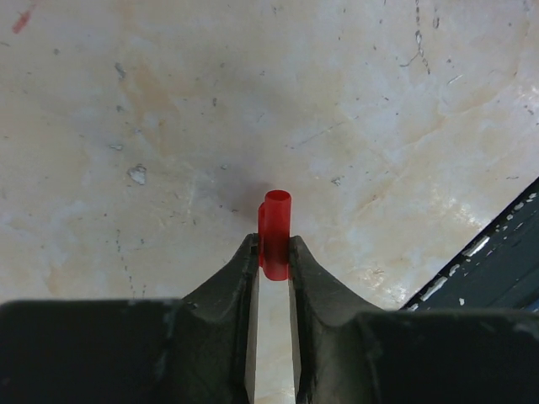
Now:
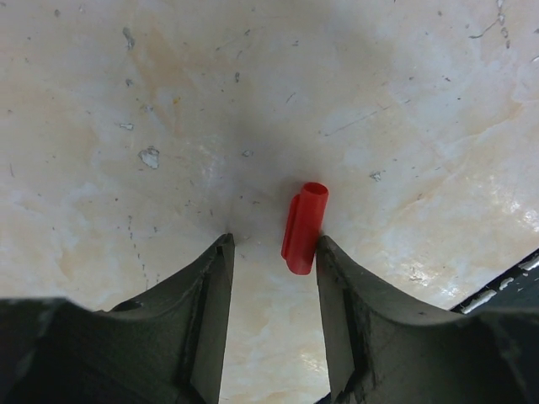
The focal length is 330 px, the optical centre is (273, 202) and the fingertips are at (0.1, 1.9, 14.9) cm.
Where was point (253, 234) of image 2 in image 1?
[233, 239]
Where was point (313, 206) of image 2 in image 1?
[278, 211]
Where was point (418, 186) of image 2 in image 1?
[372, 188]
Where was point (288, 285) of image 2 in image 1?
[267, 285]
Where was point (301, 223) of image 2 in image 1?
[270, 227]
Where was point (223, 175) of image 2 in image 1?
[205, 187]
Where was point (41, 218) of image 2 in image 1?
[30, 237]
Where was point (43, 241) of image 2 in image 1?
[31, 260]
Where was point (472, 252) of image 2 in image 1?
[423, 243]
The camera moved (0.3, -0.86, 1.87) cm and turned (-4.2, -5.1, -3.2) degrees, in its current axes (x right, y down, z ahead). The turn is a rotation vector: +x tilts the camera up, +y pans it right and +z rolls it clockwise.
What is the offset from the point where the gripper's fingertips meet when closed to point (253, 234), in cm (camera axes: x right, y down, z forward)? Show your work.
Same point in image 1: (233, 239)
Lens distortion: small
Without the rotation = (233, 239) rotated by (4.2, 5.1, 3.2) degrees = (261, 213)
Parallax in y = 213 - 234 = -21 px
Pixels from centre = 213 - 202 = 11 px
Depth = (focal length × move down - pixels from centre × move ahead) / parallax = (330 × (-0.86) - 11 × 1.87) / (-21) = (-283.8 - 20.57) / (-21) = -304.37 / (-21) = 14.5 cm
Right of the camera = (x - centre x) × depth / focal length = (253 - 273) × 14.5 / 330 = -0.9 cm
Down from the camera = (y - centre y) × depth / focal length = (234 - 202) × 14.5 / 330 = 1.4 cm
From the fingertips = (right, down, depth) - fingertips = (-0.9, 1.4, 14.5) - (0.1, 1.9, 14.9) = (-1.0, -0.5, -0.4) cm
Would closing now pinch that exact spot? yes
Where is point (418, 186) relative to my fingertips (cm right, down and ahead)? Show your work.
Same point in image 1: (372, 188)
Lens distortion: small
Without the rotation = (372, 188) rotated by (4.2, 5.1, 3.2) degrees = (407, 169)
Parallax in y = 169 - 186 = -17 px
Pixels from centre = 169 - 202 = -33 px
Depth = (focal length × move down - pixels from centre × move ahead) / parallax = (330 × (-0.86) - (-33) × 1.87) / (-17) = (-283.8 - (-61.71)) / (-17) = -222.09 / (-17) = 13.1 cm
Right of the camera = (x - centre x) × depth / focal length = (418 - 273) × 13.1 / 330 = 5.8 cm
Down from the camera = (y - centre y) × depth / focal length = (186 - 202) × 13.1 / 330 = -0.6 cm
From the fingertips = (right, down, depth) - fingertips = (5.8, -0.6, 13.1) - (0.1, 1.9, 14.9) = (5.7, -2.5, -1.8) cm
Would closing now pinch that exact spot? no
